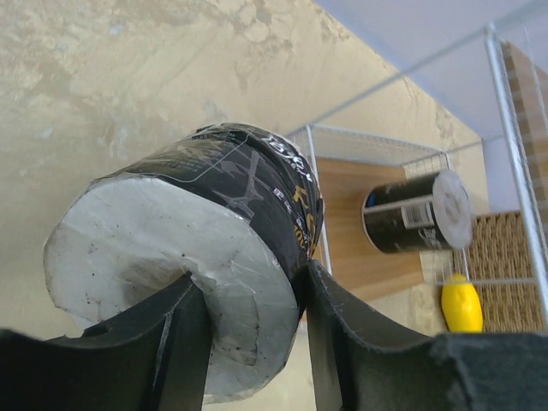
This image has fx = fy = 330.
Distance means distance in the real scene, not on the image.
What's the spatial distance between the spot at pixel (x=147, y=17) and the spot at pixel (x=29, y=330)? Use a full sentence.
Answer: The actual distance between the spot at pixel (x=147, y=17) and the spot at pixel (x=29, y=330) is close to 28.4 cm.
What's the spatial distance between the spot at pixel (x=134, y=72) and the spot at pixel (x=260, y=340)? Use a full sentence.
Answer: The actual distance between the spot at pixel (x=134, y=72) and the spot at pixel (x=260, y=340) is close to 27.7 cm.
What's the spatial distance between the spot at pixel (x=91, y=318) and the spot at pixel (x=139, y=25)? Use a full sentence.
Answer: The actual distance between the spot at pixel (x=91, y=318) and the spot at pixel (x=139, y=25) is close to 28.8 cm.
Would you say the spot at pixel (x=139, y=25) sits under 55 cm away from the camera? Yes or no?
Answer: yes
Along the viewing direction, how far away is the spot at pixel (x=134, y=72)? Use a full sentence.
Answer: In this image, the depth of the spot at pixel (x=134, y=72) is roughly 29.9 cm.
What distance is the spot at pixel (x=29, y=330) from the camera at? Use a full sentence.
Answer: Looking through the camera, the spot at pixel (x=29, y=330) is about 22.2 cm away.
